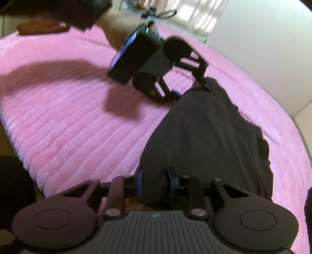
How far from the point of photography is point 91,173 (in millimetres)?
144

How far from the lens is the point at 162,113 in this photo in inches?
9.74

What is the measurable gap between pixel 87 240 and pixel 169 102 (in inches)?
10.09

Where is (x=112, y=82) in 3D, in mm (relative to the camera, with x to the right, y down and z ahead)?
(-87, -103, 258)

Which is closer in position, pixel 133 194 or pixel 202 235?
pixel 202 235

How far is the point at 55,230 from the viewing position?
37 mm

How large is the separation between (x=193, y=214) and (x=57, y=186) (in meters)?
0.14

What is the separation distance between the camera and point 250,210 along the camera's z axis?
0.05m

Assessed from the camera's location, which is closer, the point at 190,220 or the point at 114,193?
the point at 190,220

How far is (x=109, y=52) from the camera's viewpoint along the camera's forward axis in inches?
13.39

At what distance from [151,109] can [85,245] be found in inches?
8.95

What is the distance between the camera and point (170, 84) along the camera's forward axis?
0.32 metres

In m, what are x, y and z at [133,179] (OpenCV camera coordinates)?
(-0.017, 0.031, 0.098)

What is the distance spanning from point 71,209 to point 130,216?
0.03 m

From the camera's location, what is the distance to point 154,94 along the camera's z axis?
25.7 cm

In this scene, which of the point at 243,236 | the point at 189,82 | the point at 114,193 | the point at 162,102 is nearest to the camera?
the point at 243,236

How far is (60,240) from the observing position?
0.03 meters

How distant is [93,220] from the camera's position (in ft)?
0.16

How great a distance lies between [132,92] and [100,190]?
8.24 inches

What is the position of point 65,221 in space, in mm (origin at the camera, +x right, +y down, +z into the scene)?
(-38, 36, 44)

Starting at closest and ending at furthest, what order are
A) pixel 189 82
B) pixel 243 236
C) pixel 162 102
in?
pixel 243 236 < pixel 162 102 < pixel 189 82

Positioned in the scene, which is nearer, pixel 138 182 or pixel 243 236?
pixel 243 236
